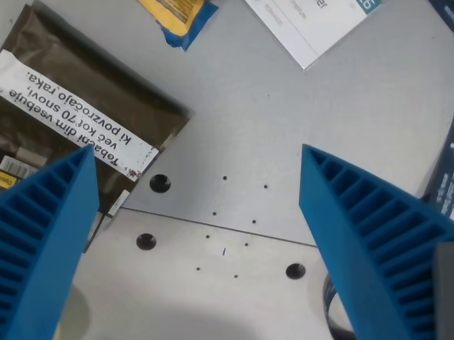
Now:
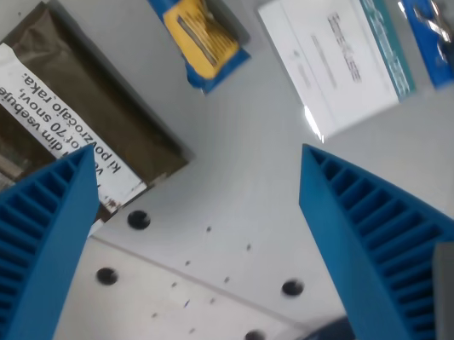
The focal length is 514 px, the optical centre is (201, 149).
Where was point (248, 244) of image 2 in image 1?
[265, 185]
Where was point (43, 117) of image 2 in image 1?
[53, 107]
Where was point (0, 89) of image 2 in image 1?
[11, 92]
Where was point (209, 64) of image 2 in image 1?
[180, 22]
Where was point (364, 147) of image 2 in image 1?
[346, 68]
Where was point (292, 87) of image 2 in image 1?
[265, 27]
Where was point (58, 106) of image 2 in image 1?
[63, 94]
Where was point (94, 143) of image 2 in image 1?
[103, 121]
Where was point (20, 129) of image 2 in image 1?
[37, 123]
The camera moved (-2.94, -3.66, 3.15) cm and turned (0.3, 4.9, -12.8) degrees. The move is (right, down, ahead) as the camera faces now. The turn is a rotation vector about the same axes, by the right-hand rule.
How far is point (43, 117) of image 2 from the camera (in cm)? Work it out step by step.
Match in image 1: (53, 107)
Lens distortion: small
With the camera's turn undone = (53, 107) rotated by (-0.3, -4.9, 12.8) degrees = (18, 71)
Shift in y = 71 - 117 = -46 px
Pixels from centre = 71 - 149 = -78 px
Depth = (focal length · move down - pixels from centre · move ahead) / shift = (514 · (-3.66) - (-78) · 3.15) / (-46) = (-1881.24 - (-245.7)) / (-46) = -1635.54 / (-46) = 35.6 cm
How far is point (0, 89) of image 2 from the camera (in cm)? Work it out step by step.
Match in image 1: (11, 92)
Lens distortion: small
With the camera's turn undone = (11, 92) rotated by (-0.3, -4.9, 12.8) degrees = (-22, 46)
Shift in y = 46 - 89 = -43 px
Pixels from centre = 46 - 149 = -103 px
Depth = (focal length · move down - pixels from centre · move ahead) / shift = (514 · (-3.66) - (-103) · 3.15) / (-43) = (-1881.24 - (-324.45)) / (-43) = -1556.79 / (-43) = 36.2 cm
